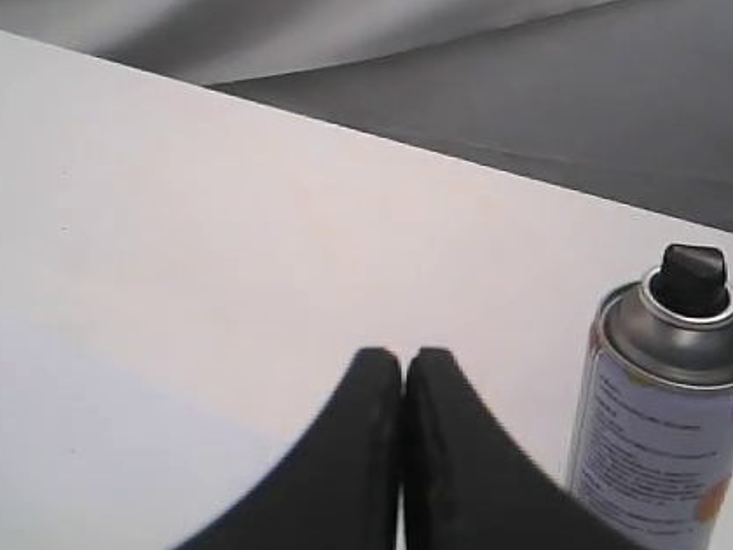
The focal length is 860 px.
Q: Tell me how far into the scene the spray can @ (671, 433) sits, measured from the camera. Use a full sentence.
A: Along the camera's viewing axis, the spray can @ (671, 433) is 290 mm out.
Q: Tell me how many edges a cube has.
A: Twelve edges
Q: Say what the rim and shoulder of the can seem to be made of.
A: They seem to be made of metal.
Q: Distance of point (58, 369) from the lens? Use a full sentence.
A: The estimated depth of point (58, 369) from the camera is 477 mm.
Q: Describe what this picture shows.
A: A dark two-fingered gripper points over a white surface with a spray can standing at the right and grey material in the background.
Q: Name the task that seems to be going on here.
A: Possibly reaching for a can
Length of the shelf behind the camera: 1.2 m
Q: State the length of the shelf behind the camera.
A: The shelf behind the camera is 1.2 m long.
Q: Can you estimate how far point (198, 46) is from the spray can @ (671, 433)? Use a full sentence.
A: Going straight from the spray can @ (671, 433) to point (198, 46) covers 833 mm.
